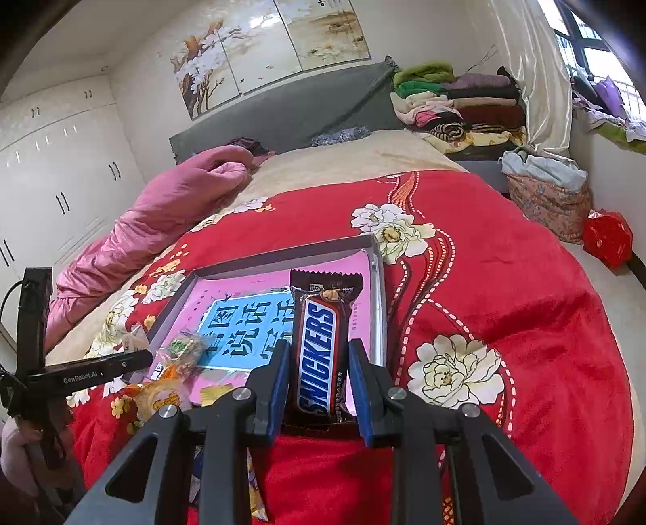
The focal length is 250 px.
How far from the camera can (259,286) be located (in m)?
0.34

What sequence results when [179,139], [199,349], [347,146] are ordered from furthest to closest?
1. [179,139]
2. [347,146]
3. [199,349]

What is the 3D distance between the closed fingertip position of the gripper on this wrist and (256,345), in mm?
140

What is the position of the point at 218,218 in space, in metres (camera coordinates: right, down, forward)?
(-0.296, -0.186, 0.662)

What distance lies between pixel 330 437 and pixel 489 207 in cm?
38.3

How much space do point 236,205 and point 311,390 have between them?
0.82 metres

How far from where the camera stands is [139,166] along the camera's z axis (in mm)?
2094

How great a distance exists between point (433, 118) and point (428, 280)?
4.786 feet

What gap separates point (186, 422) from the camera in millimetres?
65

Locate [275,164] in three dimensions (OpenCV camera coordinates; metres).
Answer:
(-0.265, -0.693, 1.328)

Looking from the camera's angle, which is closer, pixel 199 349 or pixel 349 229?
pixel 199 349

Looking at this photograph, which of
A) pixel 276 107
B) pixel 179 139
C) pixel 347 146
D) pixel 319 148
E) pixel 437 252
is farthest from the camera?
pixel 179 139

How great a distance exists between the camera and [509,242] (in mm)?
232

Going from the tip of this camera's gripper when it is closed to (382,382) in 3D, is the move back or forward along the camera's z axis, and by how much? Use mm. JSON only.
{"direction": "back", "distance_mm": 44}

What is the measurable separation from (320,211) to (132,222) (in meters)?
0.64

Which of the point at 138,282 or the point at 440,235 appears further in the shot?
the point at 138,282

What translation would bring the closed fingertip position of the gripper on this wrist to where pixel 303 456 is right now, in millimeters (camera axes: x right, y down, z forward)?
(-13, 88, 17)

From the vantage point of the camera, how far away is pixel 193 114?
180.5cm

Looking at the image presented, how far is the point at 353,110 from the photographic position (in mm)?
1569

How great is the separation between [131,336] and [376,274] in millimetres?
278

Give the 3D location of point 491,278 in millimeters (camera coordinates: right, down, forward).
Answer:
(173, -4, 206)

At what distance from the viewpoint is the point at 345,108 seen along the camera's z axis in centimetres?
157.4

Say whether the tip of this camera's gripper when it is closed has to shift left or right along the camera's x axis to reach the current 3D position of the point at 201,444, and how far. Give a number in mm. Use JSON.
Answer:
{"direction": "left", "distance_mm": 40}

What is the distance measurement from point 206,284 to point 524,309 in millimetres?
426

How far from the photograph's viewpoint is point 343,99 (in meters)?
1.54

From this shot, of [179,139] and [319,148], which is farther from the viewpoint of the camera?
[179,139]

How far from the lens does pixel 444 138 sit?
113.9 cm
